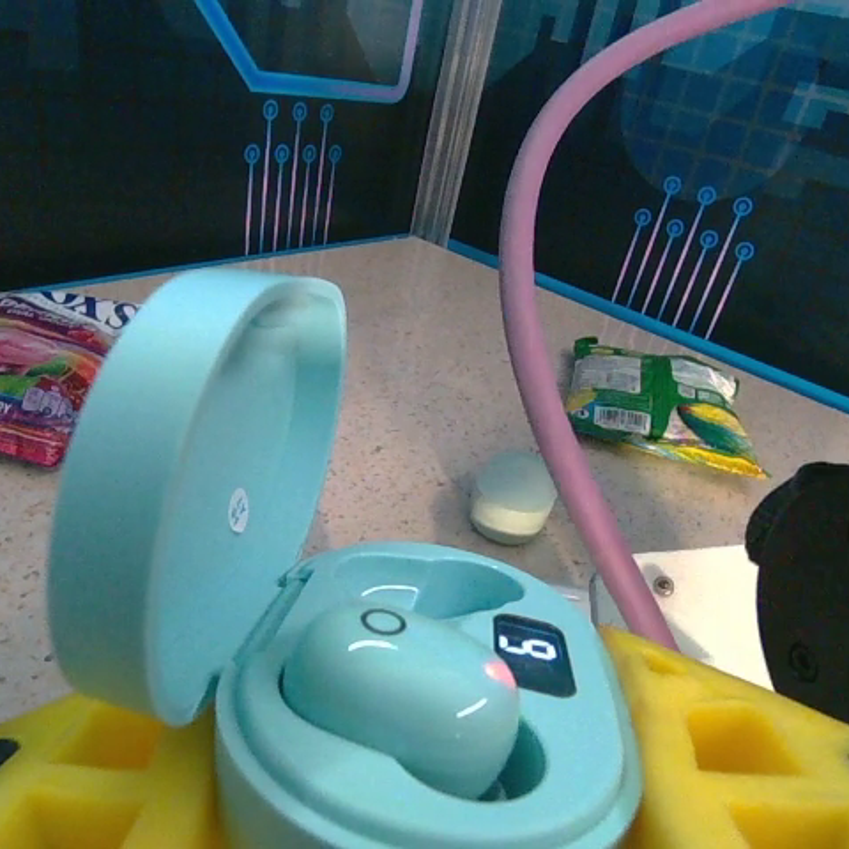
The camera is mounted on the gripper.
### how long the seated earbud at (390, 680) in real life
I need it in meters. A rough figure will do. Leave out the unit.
0.02

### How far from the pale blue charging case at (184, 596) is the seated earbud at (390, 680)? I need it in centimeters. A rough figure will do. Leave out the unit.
2

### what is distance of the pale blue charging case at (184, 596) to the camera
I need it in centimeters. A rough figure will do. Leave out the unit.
7

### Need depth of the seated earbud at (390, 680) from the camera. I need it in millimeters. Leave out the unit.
55

